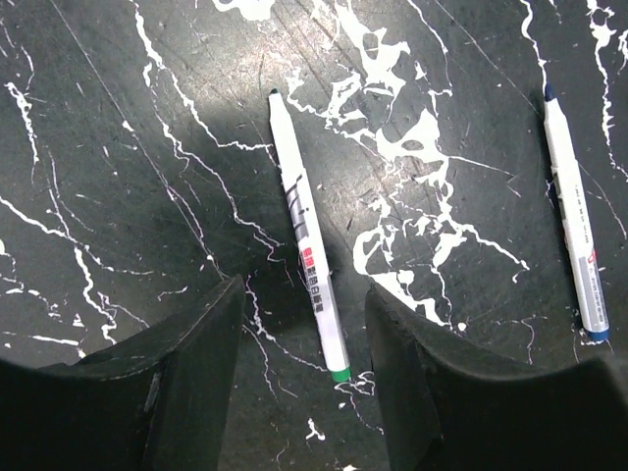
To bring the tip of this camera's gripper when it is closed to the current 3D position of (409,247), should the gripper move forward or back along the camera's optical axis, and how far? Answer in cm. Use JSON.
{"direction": "forward", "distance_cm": 2.5}

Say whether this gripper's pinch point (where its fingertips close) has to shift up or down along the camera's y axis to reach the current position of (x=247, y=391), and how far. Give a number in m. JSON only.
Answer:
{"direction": "down", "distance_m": 0.054}

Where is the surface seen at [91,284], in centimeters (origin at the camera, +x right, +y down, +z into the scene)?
(-8.8, 1.9, 15.5)

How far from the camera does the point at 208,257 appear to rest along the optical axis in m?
0.16

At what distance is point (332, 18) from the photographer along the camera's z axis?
14.2cm

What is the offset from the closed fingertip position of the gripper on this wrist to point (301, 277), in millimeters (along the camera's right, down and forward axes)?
(-1, -2, 20)

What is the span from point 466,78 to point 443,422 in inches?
5.54

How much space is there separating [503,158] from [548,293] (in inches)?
3.04

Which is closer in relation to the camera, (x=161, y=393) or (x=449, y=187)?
(x=161, y=393)

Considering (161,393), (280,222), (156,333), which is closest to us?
(161,393)

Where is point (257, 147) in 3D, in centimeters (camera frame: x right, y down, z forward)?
(-1.9, -3.5, 15.1)

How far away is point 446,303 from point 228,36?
5.90 inches

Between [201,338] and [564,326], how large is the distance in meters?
0.20

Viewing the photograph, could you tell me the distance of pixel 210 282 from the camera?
163 mm

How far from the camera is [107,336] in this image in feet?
0.53

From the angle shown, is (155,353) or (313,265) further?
(313,265)

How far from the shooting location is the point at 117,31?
0.13 m

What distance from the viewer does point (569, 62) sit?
16.2 centimetres

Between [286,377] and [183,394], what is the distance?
0.11m

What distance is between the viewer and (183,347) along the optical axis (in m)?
0.08

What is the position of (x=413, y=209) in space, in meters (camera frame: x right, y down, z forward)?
(0.047, -0.012, 0.169)

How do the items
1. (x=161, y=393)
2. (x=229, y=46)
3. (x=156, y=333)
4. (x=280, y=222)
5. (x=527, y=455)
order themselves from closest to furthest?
(x=527, y=455) → (x=161, y=393) → (x=156, y=333) → (x=229, y=46) → (x=280, y=222)

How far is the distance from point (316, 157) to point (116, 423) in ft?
0.40

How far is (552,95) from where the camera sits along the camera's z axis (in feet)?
0.53

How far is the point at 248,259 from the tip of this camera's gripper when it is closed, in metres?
0.03

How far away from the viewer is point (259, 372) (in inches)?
7.08
